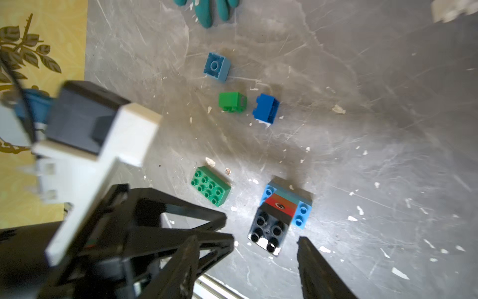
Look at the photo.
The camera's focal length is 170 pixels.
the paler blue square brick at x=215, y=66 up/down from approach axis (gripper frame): 8.0 cm up.
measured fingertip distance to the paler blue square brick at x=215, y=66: 24.6 cm.
